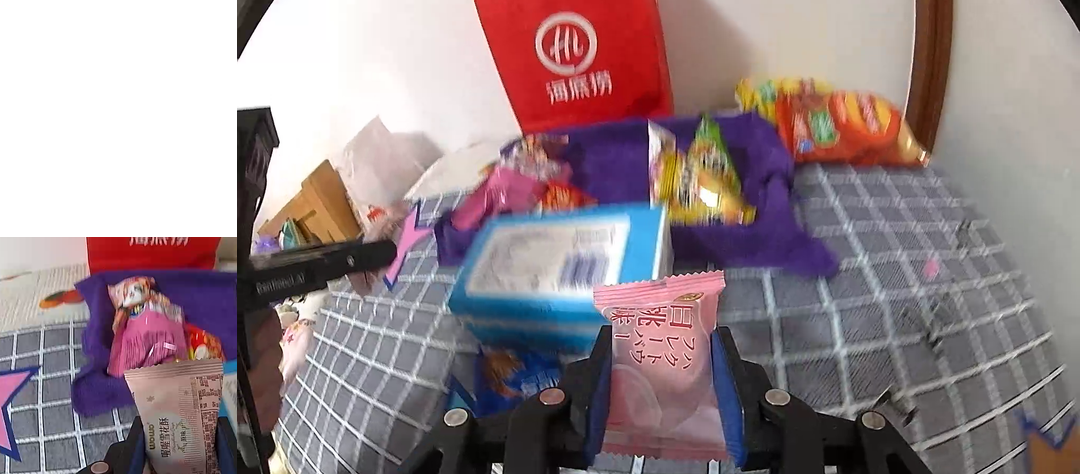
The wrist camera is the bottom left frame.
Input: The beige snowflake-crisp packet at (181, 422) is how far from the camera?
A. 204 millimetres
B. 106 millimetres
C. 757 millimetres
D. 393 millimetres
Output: B.
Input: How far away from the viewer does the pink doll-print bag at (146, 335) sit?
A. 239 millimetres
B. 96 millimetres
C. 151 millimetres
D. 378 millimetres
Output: A.
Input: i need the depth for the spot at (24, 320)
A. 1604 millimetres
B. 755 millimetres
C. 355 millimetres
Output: C.
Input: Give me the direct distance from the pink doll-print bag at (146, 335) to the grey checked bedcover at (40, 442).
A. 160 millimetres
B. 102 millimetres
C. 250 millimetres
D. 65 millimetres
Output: A.
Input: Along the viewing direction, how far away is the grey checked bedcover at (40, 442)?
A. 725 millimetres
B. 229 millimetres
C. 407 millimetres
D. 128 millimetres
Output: B.
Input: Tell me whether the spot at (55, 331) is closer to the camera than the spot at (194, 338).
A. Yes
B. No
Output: B.
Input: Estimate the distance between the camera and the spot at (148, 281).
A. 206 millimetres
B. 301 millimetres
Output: B.
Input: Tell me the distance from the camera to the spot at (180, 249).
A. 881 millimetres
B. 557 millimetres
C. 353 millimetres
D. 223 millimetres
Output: C.
